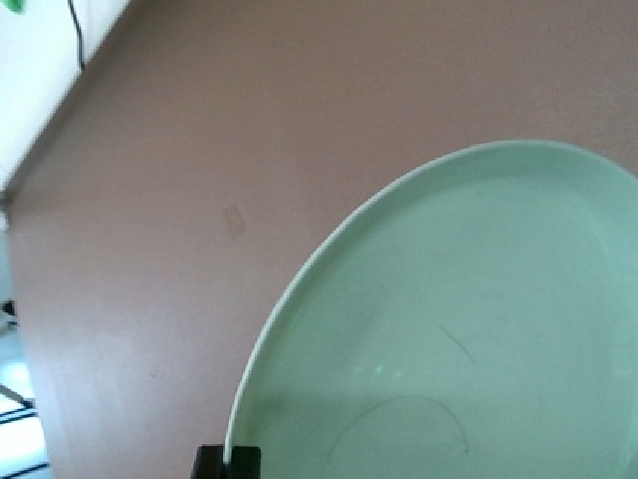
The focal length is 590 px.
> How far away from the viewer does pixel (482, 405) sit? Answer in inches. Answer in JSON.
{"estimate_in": 7.5}
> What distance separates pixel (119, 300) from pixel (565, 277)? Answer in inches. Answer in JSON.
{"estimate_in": 24.3}
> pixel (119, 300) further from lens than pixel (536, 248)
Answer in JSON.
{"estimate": true}
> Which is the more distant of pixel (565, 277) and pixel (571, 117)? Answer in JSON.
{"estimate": "pixel (571, 117)"}
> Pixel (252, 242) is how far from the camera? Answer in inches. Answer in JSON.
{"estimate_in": 20.2}
